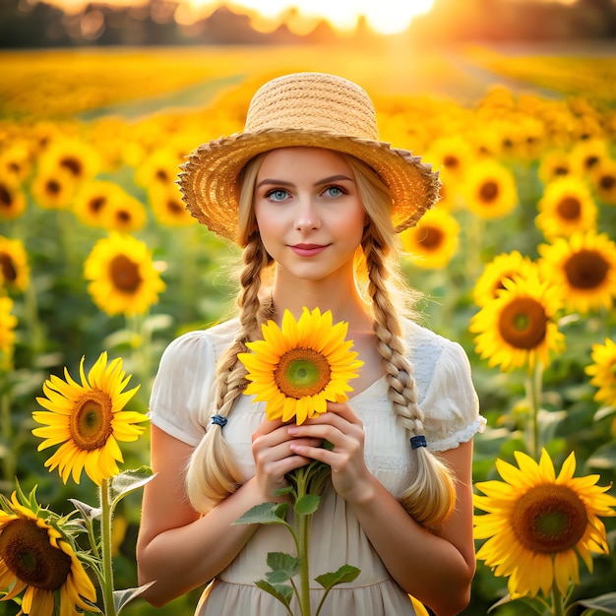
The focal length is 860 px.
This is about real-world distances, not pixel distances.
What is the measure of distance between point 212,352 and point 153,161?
381 centimetres

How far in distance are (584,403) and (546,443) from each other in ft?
1.98

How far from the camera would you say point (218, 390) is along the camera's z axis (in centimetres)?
178

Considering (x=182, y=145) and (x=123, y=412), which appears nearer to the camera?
(x=123, y=412)

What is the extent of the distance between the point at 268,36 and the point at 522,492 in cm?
472

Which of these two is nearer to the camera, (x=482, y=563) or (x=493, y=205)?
(x=482, y=563)

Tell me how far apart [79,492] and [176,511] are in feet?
5.79

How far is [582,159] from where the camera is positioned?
529cm

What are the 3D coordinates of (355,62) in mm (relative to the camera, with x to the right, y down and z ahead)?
(342, -1758, 6133)

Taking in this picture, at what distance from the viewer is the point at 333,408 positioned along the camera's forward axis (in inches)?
58.4

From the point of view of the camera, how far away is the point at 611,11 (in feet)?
18.0

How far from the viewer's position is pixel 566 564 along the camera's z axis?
158cm

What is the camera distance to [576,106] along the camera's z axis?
591 centimetres

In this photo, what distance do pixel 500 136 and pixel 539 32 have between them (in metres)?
0.80

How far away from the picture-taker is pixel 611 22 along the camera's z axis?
543 centimetres

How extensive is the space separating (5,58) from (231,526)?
4789 mm

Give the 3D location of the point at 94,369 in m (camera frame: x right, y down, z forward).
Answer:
(-0.37, 0.11, 1.48)

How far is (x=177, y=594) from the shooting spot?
1833 millimetres

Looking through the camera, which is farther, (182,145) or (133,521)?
(182,145)

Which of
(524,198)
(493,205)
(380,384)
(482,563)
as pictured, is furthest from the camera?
(524,198)

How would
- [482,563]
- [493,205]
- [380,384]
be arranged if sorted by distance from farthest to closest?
[493,205] → [482,563] → [380,384]

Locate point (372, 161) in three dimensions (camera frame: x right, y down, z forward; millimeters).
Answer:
(134, -305, 1785)

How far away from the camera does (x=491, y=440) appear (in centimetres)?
329
